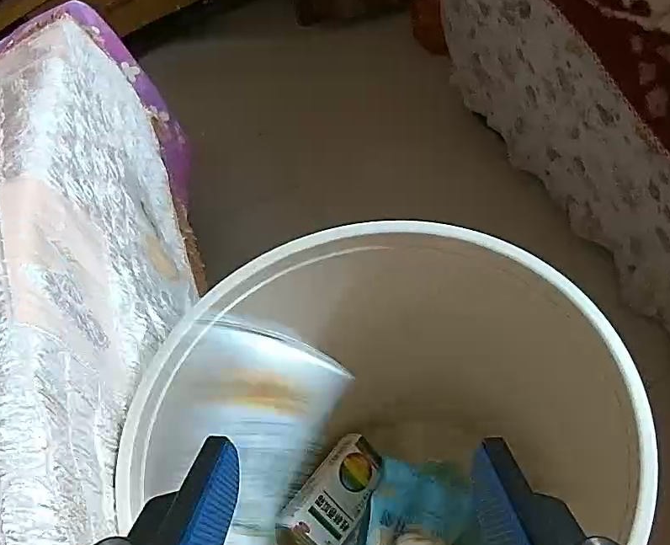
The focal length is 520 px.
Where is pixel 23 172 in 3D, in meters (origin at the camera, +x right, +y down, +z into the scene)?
(-0.205, -0.070, 0.297)

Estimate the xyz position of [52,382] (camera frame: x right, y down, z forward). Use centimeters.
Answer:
(-12.8, 4.7, 20.7)

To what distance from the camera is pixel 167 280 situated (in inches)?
18.34

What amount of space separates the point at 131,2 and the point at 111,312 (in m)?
1.27

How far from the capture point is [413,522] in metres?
0.35

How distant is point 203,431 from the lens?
0.30 metres

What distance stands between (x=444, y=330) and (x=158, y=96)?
24.01 inches

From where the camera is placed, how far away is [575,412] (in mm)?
261

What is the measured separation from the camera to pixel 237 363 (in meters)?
0.31

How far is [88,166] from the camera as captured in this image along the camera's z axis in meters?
0.38

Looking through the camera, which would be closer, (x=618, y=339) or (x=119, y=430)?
(x=618, y=339)

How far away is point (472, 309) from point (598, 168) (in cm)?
36.1

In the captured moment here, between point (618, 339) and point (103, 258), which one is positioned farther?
point (103, 258)

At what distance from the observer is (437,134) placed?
0.91 meters

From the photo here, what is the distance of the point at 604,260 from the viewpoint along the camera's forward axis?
0.67 metres

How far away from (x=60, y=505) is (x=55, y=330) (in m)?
0.10

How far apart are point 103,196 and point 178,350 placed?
6.94 inches

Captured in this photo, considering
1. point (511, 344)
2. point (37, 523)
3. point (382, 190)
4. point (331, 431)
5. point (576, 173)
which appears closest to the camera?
point (37, 523)

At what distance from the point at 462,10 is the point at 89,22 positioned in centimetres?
54.1

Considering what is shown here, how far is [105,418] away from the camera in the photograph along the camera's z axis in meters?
0.24

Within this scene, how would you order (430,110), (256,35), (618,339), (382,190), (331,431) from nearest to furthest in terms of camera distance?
(618,339)
(331,431)
(382,190)
(430,110)
(256,35)

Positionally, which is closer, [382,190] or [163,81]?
[382,190]

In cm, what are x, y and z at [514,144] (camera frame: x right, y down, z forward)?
(28.2, -20.6, 77.3)
